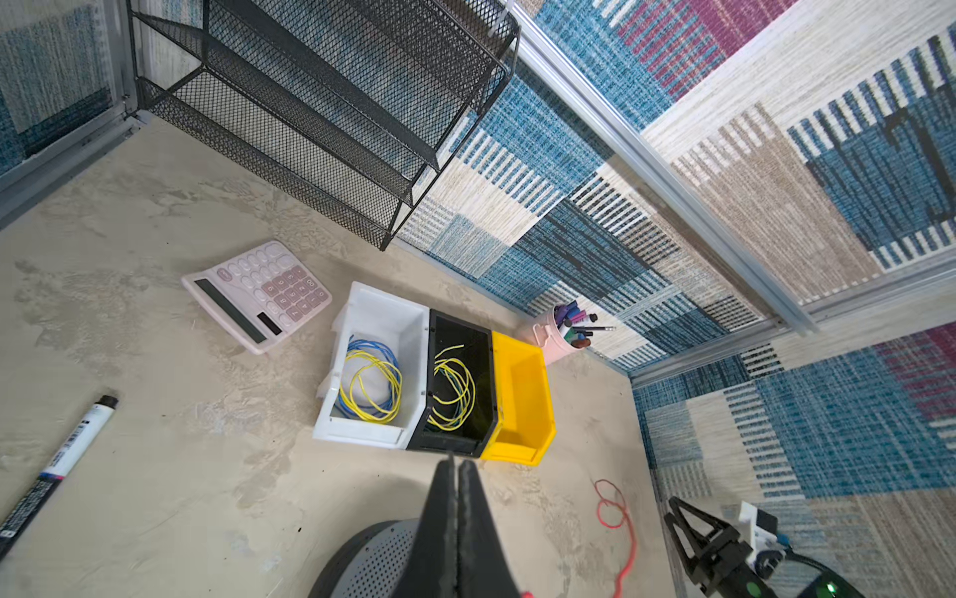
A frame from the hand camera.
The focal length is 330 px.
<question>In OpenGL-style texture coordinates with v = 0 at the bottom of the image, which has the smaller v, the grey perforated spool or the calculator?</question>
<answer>the grey perforated spool</answer>
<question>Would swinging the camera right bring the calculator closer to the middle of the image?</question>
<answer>no</answer>
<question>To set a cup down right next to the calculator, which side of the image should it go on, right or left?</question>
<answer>left</answer>
